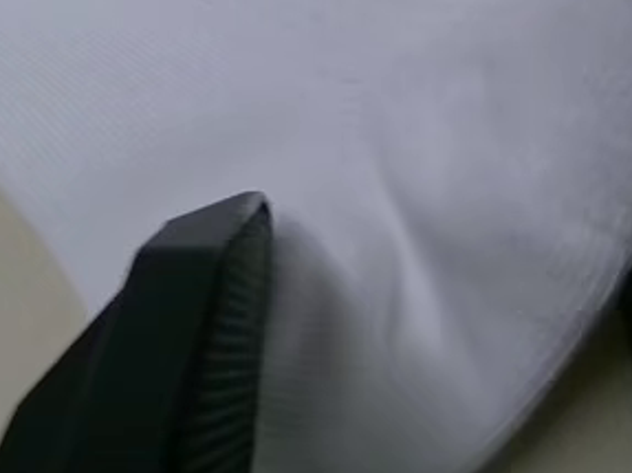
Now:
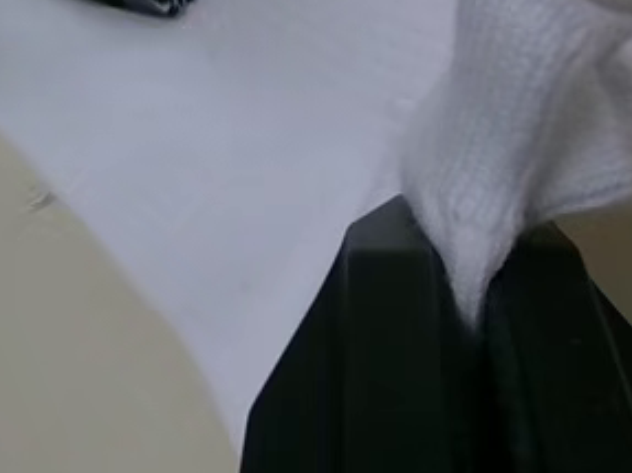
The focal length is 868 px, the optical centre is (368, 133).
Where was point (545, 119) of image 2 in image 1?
moved
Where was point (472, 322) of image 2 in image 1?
on the gripper
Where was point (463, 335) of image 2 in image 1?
on the gripper
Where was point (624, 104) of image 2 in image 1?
moved
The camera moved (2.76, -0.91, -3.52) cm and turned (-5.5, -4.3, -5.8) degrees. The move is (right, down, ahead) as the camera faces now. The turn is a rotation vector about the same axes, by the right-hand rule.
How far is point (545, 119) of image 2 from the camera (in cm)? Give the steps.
Match in image 1: it moved, so can't triangulate
Depth by eye ≈ 7.5 cm
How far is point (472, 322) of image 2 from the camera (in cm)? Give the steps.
Match in image 1: it moves with the camera, so can't triangulate
Depth by eye ≈ 7.0 cm
